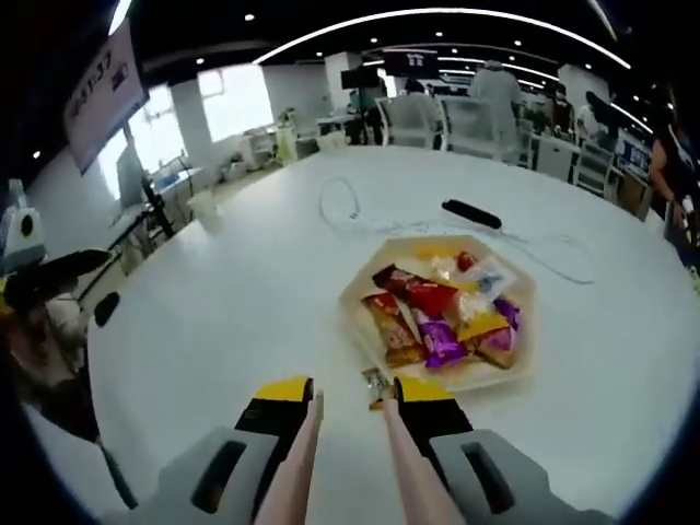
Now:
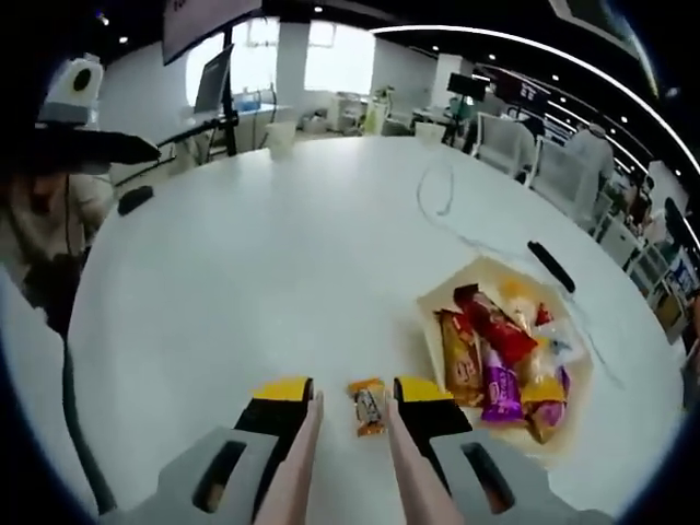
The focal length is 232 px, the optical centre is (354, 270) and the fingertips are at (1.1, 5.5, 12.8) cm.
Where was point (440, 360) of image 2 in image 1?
[372, 337]
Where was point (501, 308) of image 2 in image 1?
[417, 274]
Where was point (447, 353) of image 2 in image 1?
[380, 329]
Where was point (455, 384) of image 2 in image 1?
[392, 349]
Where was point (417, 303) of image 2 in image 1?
[340, 301]
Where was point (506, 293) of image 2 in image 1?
[425, 258]
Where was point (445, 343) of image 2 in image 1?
[376, 322]
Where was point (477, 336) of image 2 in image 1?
[403, 304]
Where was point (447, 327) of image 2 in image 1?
[373, 309]
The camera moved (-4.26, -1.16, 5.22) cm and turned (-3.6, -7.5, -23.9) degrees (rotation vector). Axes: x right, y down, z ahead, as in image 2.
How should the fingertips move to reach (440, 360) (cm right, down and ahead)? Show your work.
Match in image 1: (372, 337)
Lens distortion: too large to triangulate
Depth ≈ 14.8 cm
Right of the camera ≈ 6.1 cm
Down from the camera ≈ 6.4 cm
Offset = (right, down, depth) - fingertips = (6.1, 6.4, 14.8) - (1.1, 5.5, 12.8) = (5.0, 0.9, 2.0) cm
Between the fingers? no
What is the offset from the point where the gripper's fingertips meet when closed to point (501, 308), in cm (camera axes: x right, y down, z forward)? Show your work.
Match in image 1: (417, 274)
Lens distortion: too large to triangulate
Depth ≈ 19.7 cm
Right of the camera ≈ 14.8 cm
Down from the camera ≈ 3.8 cm
Offset = (right, down, depth) - fingertips = (14.8, 3.8, 19.7) - (1.1, 5.5, 12.8) = (13.7, -1.7, 6.9) cm
Between the fingers? no
